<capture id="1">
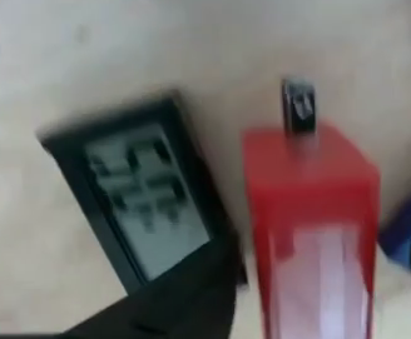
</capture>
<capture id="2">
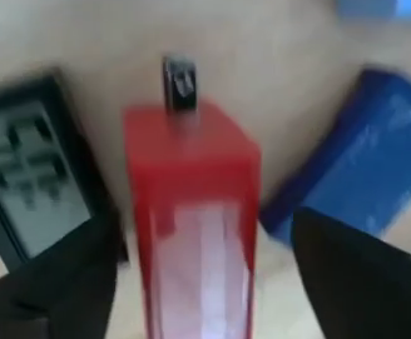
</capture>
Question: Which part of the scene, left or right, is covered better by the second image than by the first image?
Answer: Right

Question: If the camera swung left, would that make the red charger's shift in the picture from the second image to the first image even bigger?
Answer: Yes

